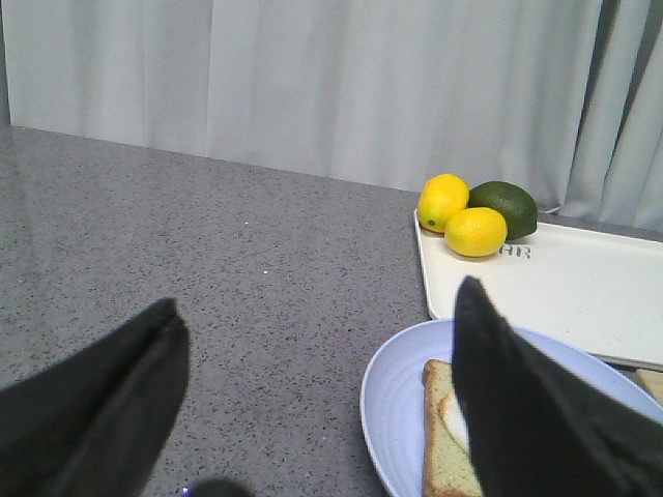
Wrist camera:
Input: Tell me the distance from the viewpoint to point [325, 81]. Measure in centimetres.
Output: Somewhere near 70.2 centimetres.
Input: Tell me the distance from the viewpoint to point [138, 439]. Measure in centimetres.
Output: Somewhere near 8.5 centimetres.
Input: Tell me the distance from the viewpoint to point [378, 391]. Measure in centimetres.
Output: Somewhere near 36.1 centimetres.
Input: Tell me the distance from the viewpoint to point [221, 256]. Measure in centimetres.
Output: Somewhere near 52.1 centimetres.
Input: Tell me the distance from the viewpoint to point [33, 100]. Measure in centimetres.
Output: Somewhere near 73.2 centimetres.
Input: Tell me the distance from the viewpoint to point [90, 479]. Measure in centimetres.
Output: Somewhere near 7.2 centimetres.
